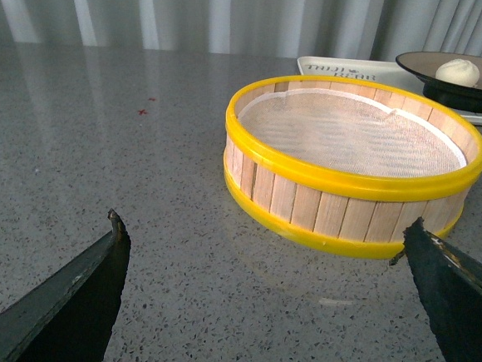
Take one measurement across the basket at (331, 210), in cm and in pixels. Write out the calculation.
Physical size ≈ 18.4 cm
Opposite edges: (226, 142), (468, 190)
Size in pixels = √((468 − 226)² + (190 − 142)²) = 247 px
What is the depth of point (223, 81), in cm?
58.6
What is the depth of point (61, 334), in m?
0.066
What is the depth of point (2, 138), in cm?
36.6
